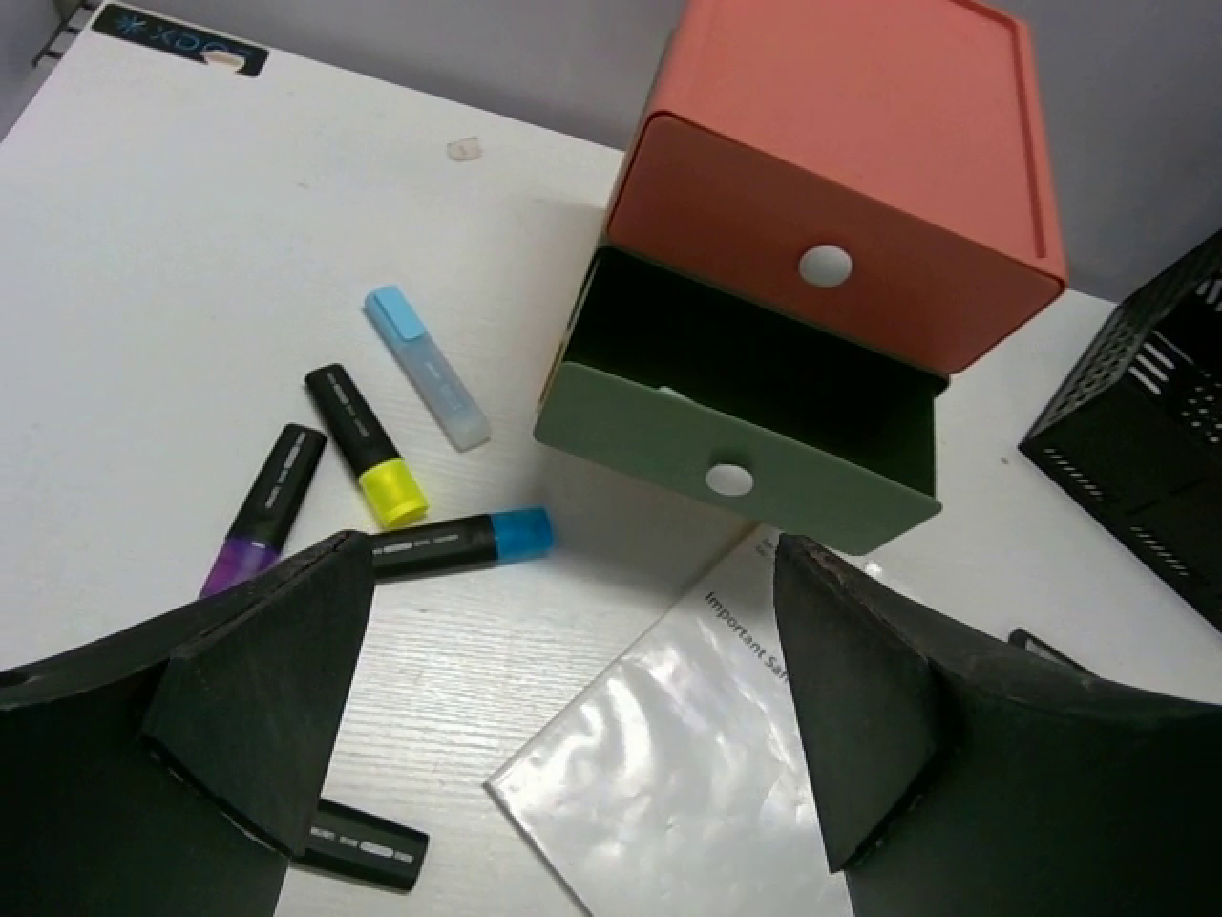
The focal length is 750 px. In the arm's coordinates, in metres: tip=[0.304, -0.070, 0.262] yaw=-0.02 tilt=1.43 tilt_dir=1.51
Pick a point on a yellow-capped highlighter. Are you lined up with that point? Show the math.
Yellow-capped highlighter: at (392, 491)
Where the gripper would land if lowered vertically: (426, 760)
Offset right in the image ≈ -0.036 m
Offset up in the image ≈ 0.131 m
Image right, in the arm's axes = (cos(yaw), sin(yaw)) = (cos(-0.02), sin(-0.02)) = (1.000, -0.020)
Image up, in the arm's axes = (-sin(yaw), cos(yaw)) = (0.020, 1.000)
Move = offset right × image right + offset up × image up = -0.036 × (1.000, -0.020) + 0.131 × (0.020, 1.000) = (-0.033, 0.132) m
Goal = tip + move = (0.304, -0.070) + (-0.033, 0.132) = (0.271, 0.062) m
Length of the move = √((-0.033)² + 0.132²) = 0.136 m
Lined up (within 0.02 m)? 0.136 ≥ 0.02, so no
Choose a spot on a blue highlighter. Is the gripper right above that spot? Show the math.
Blue highlighter: at (455, 411)
Where the gripper would land if lowered vertically: (426, 760)
Offset right in the image ≈ -0.008 m, after correcting for the viewing angle (in raw pixels, the point is right of the landing spot)
Offset up in the image ≈ 0.191 m
Image right, in the arm's axes = (cos(yaw), sin(yaw)) = (cos(-0.02), sin(-0.02)) = (1.000, -0.020)
Image up, in the arm's axes = (-sin(yaw), cos(yaw)) = (0.020, 1.000)
Move = offset right × image right + offset up × image up = -0.008 × (1.000, -0.020) + 0.191 × (0.020, 1.000) = (-0.004, 0.191) m
Goal = tip + move = (0.304, -0.070) + (-0.004, 0.191) = (0.300, 0.121) m
Length of the move = √((-0.004)² + 0.191²) = 0.191 m
Lined up (within 0.02 m)? 0.191 ≥ 0.02, so no
